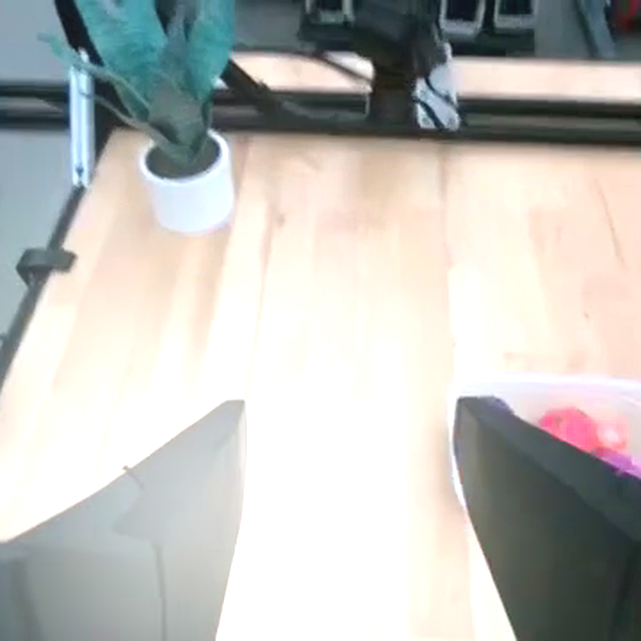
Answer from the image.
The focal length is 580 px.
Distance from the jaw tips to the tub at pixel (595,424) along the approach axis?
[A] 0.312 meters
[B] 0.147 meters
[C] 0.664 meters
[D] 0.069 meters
A
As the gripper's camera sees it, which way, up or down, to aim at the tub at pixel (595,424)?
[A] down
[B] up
A
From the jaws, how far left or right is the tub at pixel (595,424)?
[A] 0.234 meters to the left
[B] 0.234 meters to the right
B
